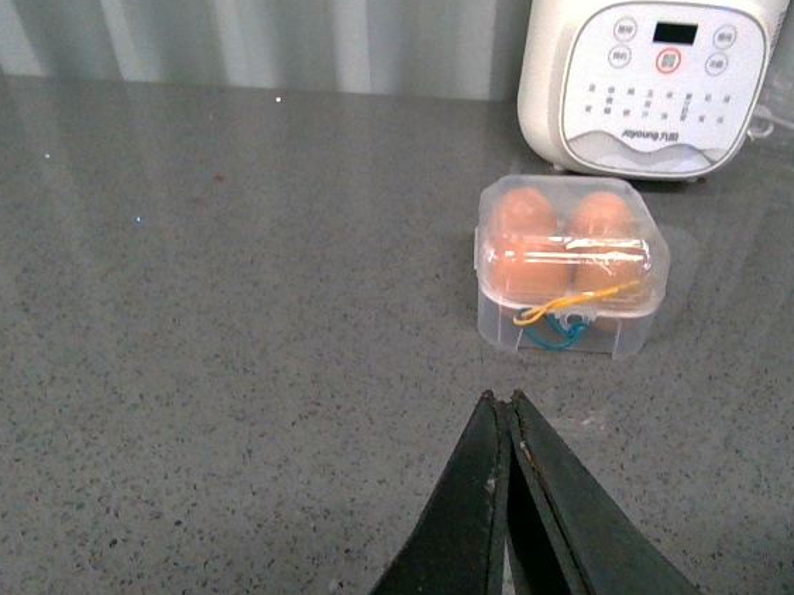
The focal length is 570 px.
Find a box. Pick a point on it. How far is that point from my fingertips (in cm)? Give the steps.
Where the fingertips would meet: at (492, 412), depth ≈ 10.2 cm
Box: at (571, 248), depth ≈ 28.7 cm
Forward = object depth - fingertip depth = 28.7 - 10.2 = 18.5 cm
Right of the fingertips ≈ 5.7 cm
Down from the fingertips ≈ -4.4 cm
Distance = √(forward² + right² + down²) = √(18.5² + 5.7² + (-4.4)²) = 19.9 cm
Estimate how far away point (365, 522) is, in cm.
22.0
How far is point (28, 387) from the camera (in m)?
0.273
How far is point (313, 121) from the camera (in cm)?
62.6
